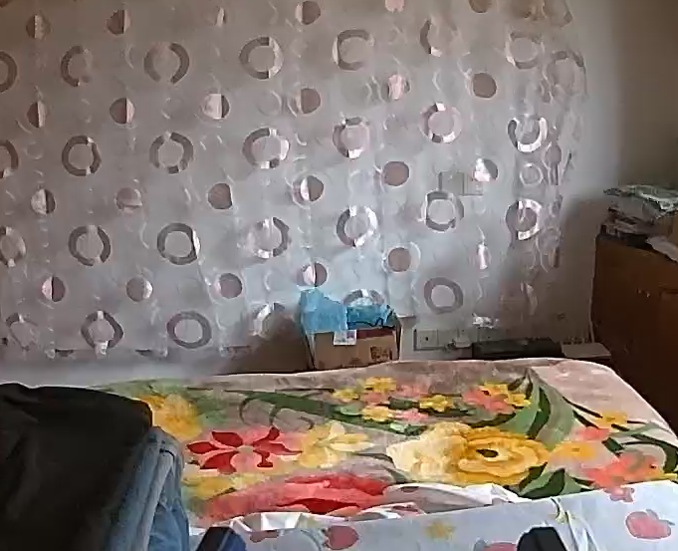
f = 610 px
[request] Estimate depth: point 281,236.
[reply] 2.149 metres
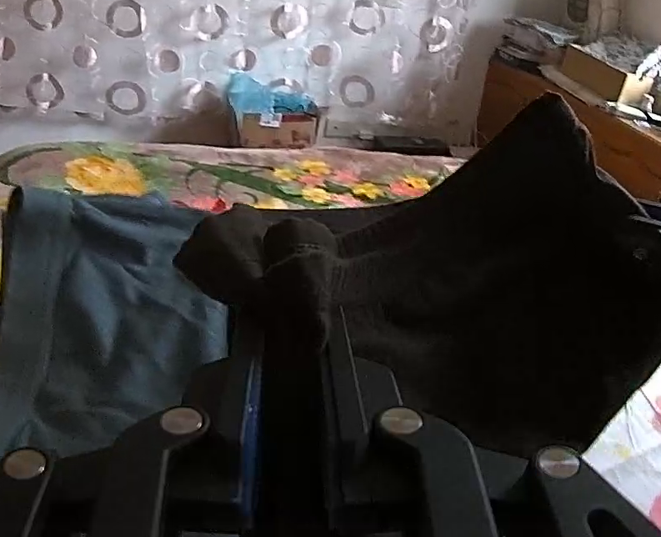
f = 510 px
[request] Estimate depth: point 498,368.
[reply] 0.171 metres
